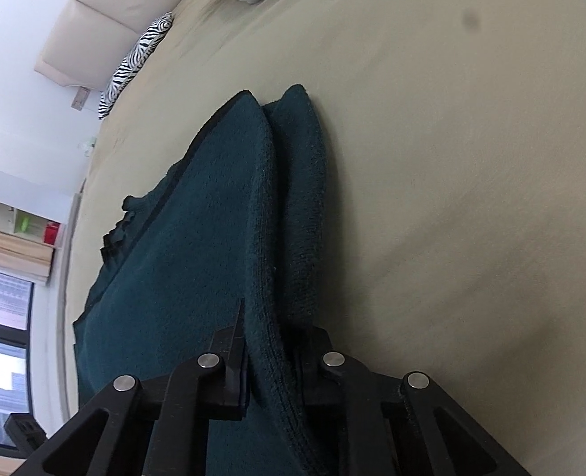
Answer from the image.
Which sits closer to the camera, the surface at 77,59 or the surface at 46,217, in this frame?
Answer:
the surface at 77,59
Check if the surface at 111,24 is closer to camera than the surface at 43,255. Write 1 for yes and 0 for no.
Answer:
1
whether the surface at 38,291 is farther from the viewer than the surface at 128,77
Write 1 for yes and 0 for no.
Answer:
1
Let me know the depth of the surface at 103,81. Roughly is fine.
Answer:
46 inches
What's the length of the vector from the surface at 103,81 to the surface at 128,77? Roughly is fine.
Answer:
22 inches
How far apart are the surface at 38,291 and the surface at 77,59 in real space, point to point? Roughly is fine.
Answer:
83 inches
